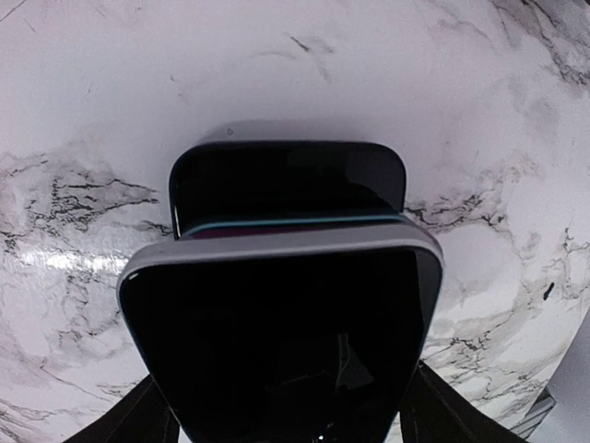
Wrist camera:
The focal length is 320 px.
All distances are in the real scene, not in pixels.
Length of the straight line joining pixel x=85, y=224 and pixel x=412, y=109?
About 12 cm.
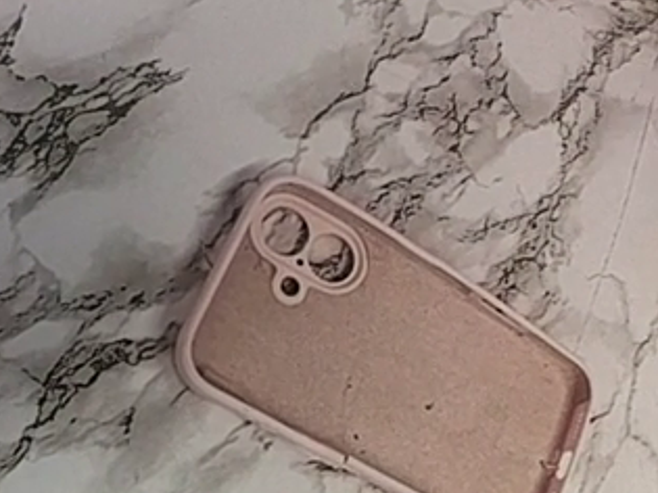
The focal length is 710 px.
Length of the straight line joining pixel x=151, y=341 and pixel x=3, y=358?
About 4 cm.
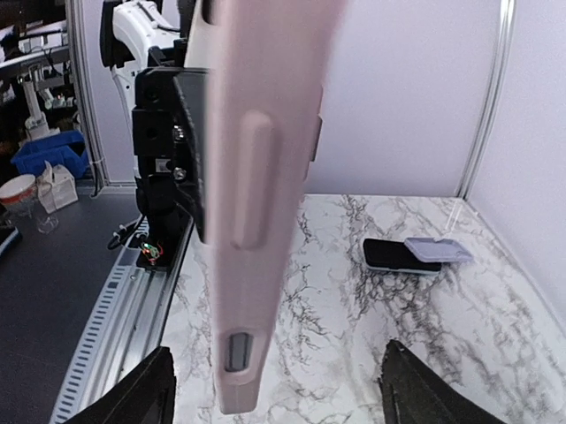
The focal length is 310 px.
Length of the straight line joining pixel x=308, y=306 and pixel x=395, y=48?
About 58 cm.
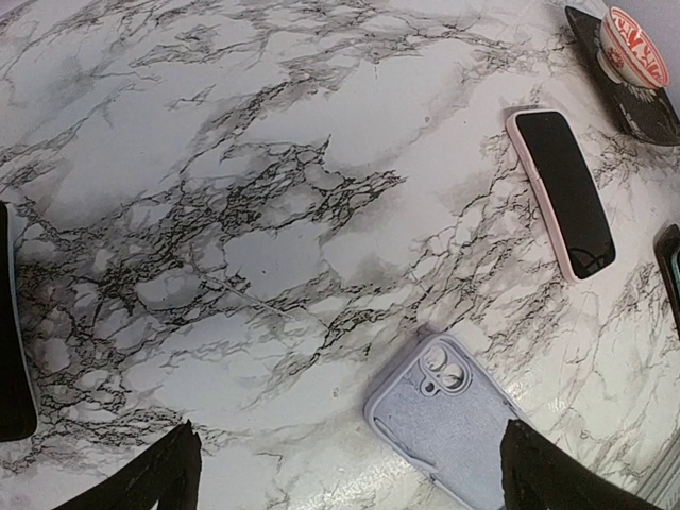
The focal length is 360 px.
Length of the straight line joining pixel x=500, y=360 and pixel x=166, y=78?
About 31 cm.
